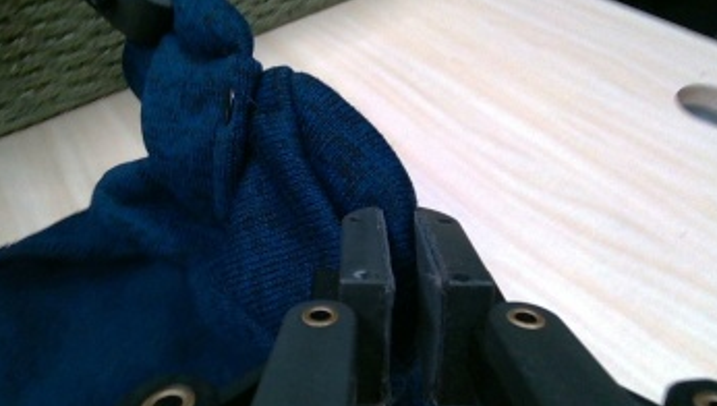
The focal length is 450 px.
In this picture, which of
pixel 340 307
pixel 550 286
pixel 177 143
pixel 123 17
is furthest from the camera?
pixel 550 286

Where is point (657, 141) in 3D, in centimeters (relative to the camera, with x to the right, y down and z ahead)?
(19.5, -4.0, 29.5)

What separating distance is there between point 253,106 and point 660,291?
215mm

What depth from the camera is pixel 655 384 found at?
0.636ft

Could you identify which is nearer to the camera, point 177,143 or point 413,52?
point 177,143

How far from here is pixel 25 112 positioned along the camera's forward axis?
12.08 inches

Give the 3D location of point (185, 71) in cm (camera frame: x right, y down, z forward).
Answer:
(-5.1, -3.9, 13.3)

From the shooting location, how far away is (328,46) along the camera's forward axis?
369 mm

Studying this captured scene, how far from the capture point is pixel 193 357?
188 mm

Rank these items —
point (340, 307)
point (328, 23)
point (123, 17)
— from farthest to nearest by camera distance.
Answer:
point (328, 23) → point (123, 17) → point (340, 307)

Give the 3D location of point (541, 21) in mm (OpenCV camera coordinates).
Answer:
(159, -158, 394)

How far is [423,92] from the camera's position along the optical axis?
0.327m

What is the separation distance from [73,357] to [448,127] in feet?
0.798

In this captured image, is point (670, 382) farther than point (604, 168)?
No

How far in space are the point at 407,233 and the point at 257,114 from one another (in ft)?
0.172

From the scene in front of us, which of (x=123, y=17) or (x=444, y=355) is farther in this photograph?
(x=123, y=17)

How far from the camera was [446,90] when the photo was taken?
32.8cm

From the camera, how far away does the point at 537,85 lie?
0.333 metres

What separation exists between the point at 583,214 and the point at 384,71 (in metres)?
0.176

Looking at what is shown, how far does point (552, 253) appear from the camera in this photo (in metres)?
0.236

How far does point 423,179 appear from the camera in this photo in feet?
0.890

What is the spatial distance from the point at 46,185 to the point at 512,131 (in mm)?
299

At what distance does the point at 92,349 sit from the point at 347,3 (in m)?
0.354
